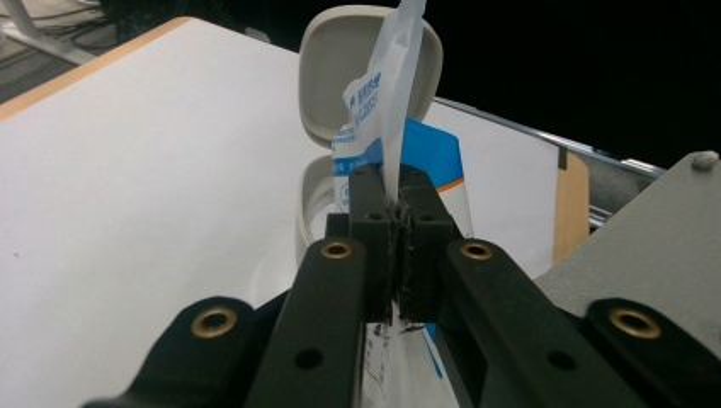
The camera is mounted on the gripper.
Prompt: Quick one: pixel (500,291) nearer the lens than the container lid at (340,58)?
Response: yes

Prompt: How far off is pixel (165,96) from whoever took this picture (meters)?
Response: 0.390 meters

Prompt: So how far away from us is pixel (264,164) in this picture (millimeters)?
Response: 346 millimeters

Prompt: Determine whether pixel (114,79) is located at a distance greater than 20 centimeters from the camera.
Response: yes

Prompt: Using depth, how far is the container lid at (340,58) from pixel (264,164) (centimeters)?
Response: 17.9 centimeters

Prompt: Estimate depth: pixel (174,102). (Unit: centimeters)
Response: 38.4 centimeters

